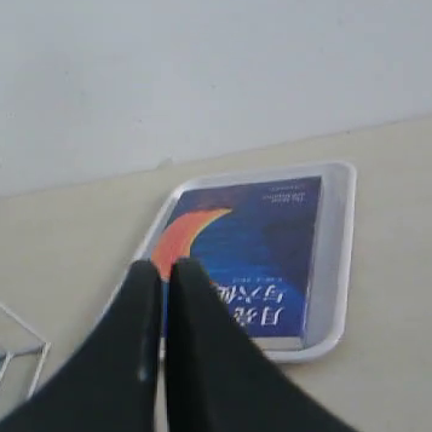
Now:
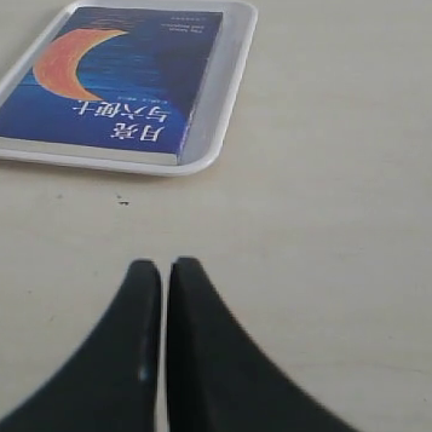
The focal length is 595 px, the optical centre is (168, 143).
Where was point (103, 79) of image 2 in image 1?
[216, 262]
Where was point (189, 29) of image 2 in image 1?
[290, 198]
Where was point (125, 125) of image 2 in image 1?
[243, 310]
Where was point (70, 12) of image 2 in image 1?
[176, 198]
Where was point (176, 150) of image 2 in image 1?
[299, 332]
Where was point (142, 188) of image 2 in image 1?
hidden
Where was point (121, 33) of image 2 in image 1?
[226, 212]
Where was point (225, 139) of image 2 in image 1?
[348, 312]
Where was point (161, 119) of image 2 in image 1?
[278, 299]
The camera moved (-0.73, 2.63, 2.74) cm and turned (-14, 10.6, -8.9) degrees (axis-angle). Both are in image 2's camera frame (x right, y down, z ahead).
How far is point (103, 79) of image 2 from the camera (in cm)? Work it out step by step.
In image 1: (216, 262)
Lens distortion: small
Without the rotation = (216, 262) rotated by (14, -10.6, 8.9) degrees = (98, 113)
Shift in y = 113 − 79 = 34 px
Pixels from centre = 113 − 143 = -30 px
Depth = (focal length × move down − pixels from centre × move ahead) / shift = (595 × 2.63 − (-30) × 2.74) / 34 = (1564.85 − (-82.2)) / 34 = 1647.05 / 34 = 48.4 cm
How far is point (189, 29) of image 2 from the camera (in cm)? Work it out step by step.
In image 1: (290, 198)
Lens distortion: small
Without the rotation = (290, 198) rotated by (14, -10.6, 8.9) degrees = (180, 62)
Shift in y = 62 − 29 = 33 px
Pixels from centre = 62 − 143 = -81 px
Depth = (focal length × move down − pixels from centre × move ahead) / shift = (595 × 2.63 − (-81) × 2.74) / 33 = (1564.85 − (-221.94)) / 33 = 1786.79 / 33 = 54.1 cm
